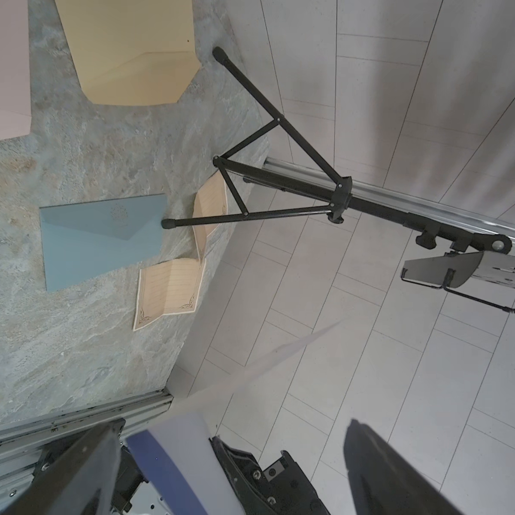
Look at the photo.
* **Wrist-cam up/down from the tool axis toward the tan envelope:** Up.
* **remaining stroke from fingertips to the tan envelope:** 15.2 inches.
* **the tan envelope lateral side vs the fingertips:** Left.
